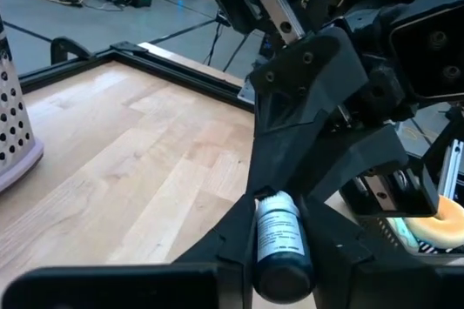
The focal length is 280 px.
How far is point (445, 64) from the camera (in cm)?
13.3
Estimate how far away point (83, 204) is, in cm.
29.6
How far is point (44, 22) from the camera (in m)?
2.811
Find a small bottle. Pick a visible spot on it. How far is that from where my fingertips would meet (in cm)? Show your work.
Where the fingertips would meet: pixel (275, 204), depth ≈ 11.0 cm
Small bottle: pixel (279, 244), depth ≈ 8.0 cm
Forward = object depth - fingertip depth = 8.0 - 11.0 = -3.0 cm
Right of the fingertips ≈ -0.2 cm
Down from the fingertips ≈ 0.6 cm
Total distance = √(forward² + right² + down²) = √((-3.0)² + (-0.2)² + 0.6²) = 3.1 cm
